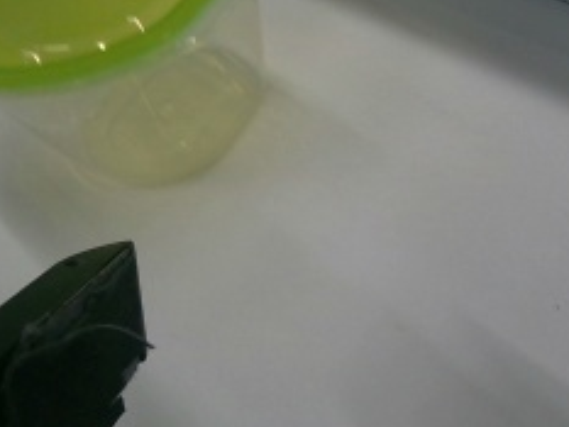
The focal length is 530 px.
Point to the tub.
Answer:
(86,37)

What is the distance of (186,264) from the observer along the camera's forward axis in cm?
16.9

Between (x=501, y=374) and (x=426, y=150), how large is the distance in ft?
0.250

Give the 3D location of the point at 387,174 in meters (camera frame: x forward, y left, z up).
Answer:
(0.170, -0.033, 0.013)

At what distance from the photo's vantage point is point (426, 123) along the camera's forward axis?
0.178 m

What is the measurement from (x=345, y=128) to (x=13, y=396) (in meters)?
0.143

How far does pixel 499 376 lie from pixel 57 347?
4.05 inches

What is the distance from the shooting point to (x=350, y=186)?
170mm

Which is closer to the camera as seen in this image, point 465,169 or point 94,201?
point 465,169

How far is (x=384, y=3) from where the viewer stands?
21.7 centimetres

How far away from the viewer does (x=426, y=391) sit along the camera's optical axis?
12.9 centimetres

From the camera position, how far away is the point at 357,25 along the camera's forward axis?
8.40 inches

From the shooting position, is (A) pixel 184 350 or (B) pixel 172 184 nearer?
(A) pixel 184 350

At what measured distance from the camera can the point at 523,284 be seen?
138 millimetres

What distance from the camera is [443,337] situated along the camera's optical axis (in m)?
0.136

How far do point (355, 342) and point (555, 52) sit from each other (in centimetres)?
12.7

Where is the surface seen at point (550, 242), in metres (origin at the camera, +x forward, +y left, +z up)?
(0.142, -0.075, -0.008)
